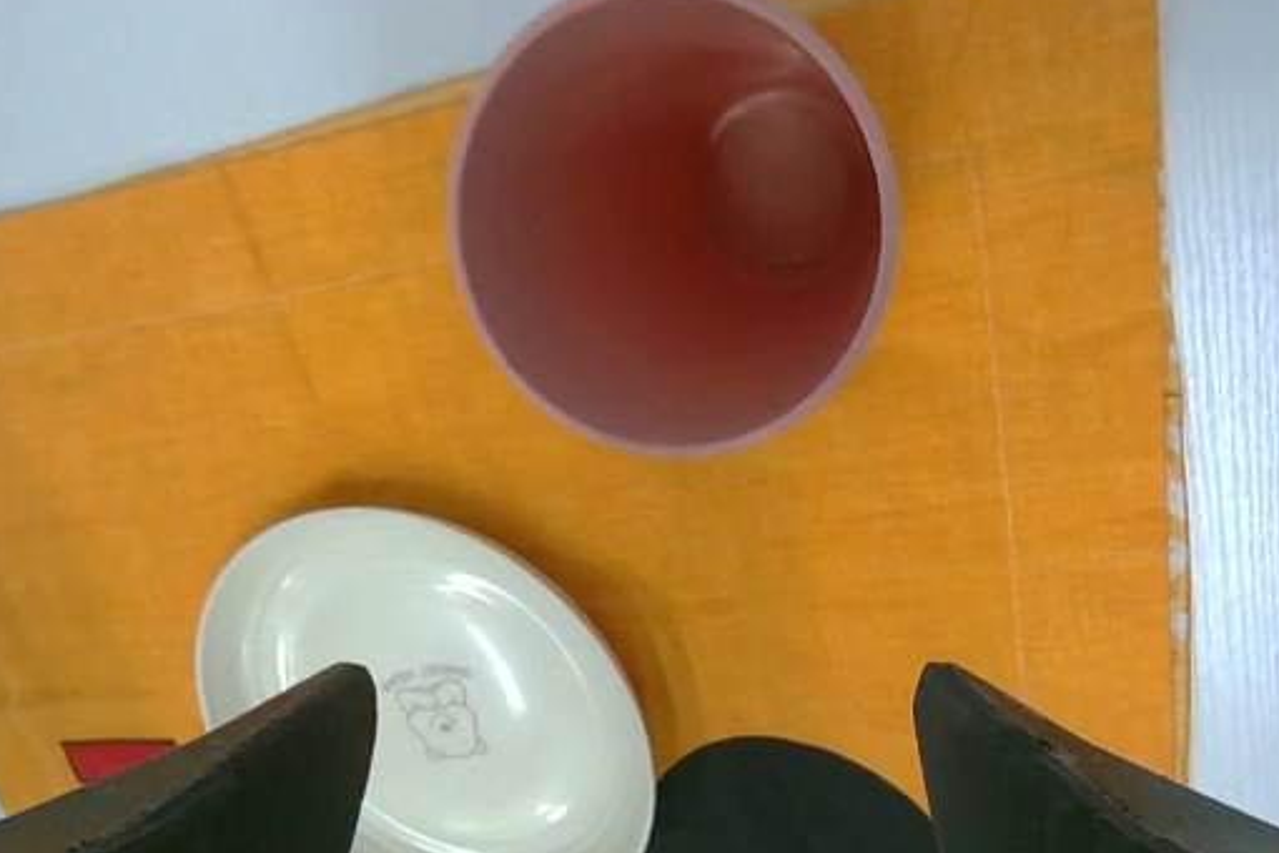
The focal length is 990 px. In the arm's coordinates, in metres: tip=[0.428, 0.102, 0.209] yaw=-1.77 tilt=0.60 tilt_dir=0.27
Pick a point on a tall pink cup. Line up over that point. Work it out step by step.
Tall pink cup: at (675, 209)
Going straight down, the gripper lands at: (817, 420)
Gap right in the picture ~ -0.042 m
Gap up in the picture ~ 0.064 m
Picture right, in the arm's axes = (cos(yaw), sin(yaw)) = (cos(-1.77), sin(-1.77)) = (-0.198, -0.980)
Picture up, in the arm's axes = (-sin(yaw), cos(yaw)) = (0.980, -0.198)
Move = gap right * picture right + gap up * picture up = -0.042 * (-0.198, -0.980) + 0.064 * (0.980, -0.198) = (0.071, 0.028) m
New position = tip + move = (0.428, 0.102) + (0.071, 0.028) = (0.499, 0.130) m
Length of the move = sqrt(0.071**2 + 0.028**2) = 0.076 m
Already lined up (within 0.02 m)? 0.076 >= 0.02, so no
